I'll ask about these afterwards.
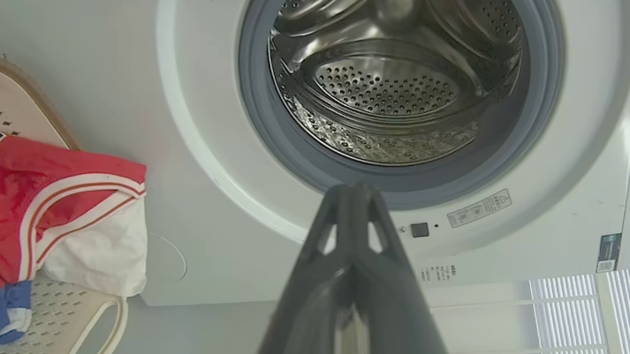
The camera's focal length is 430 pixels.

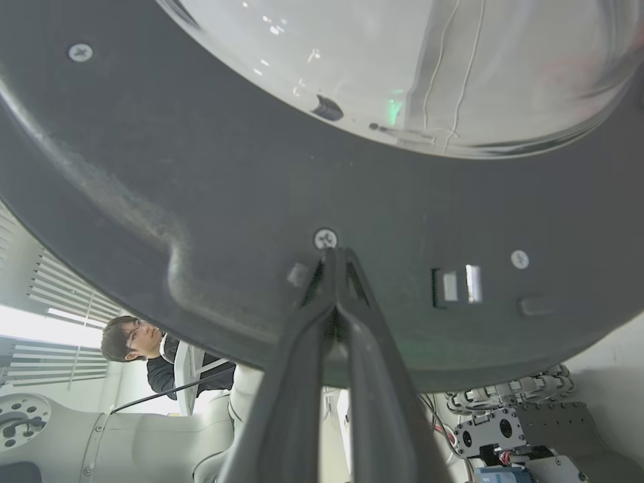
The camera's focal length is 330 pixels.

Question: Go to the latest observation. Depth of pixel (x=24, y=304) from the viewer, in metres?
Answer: 3.032 meters

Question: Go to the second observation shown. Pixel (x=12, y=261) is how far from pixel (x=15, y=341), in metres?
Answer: 0.769 meters

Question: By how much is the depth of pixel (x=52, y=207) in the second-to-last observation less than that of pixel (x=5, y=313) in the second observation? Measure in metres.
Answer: 2.354 meters

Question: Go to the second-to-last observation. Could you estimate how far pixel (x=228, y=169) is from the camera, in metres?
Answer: 0.562 meters

